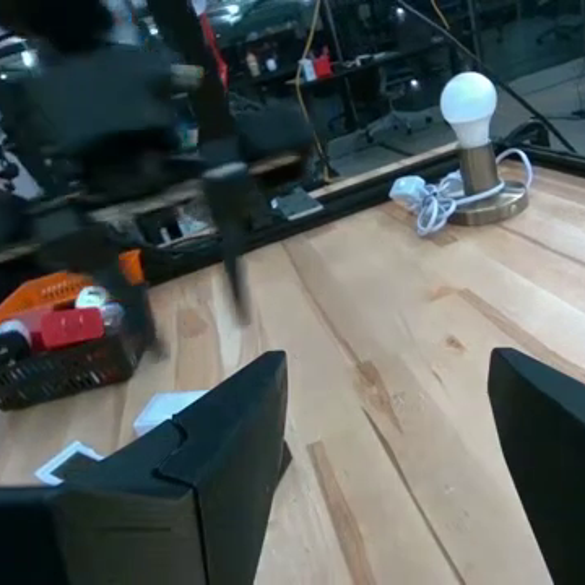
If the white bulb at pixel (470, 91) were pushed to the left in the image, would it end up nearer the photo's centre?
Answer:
yes
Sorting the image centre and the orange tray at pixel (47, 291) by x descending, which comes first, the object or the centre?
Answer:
the centre
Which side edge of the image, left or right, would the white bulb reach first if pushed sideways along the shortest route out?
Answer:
right
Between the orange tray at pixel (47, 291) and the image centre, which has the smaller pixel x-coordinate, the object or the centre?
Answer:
the object
